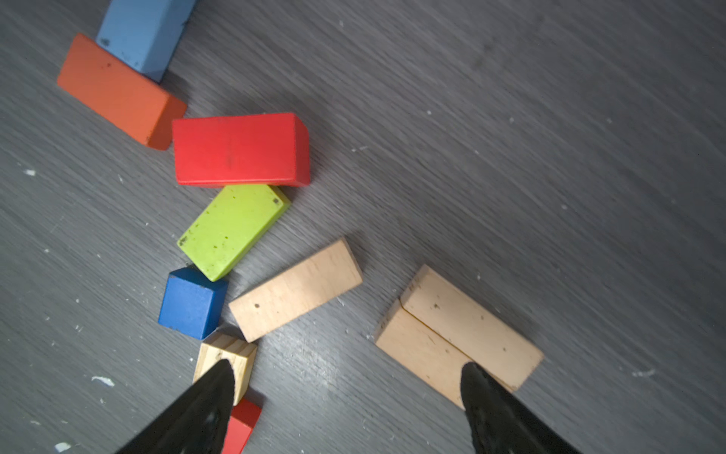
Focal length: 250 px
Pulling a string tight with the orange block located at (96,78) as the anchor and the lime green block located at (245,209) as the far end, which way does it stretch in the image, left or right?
Right.
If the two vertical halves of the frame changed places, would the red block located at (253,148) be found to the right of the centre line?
Yes.
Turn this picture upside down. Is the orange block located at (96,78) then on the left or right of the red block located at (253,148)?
Right.
